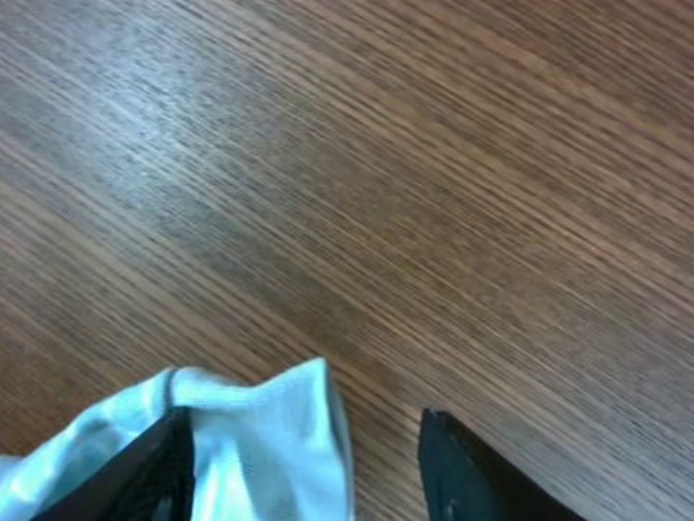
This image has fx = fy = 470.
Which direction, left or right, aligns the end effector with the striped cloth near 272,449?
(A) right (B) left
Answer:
B
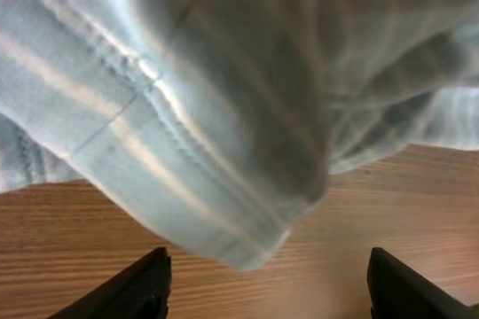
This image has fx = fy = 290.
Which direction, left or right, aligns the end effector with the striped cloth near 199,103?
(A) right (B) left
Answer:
B
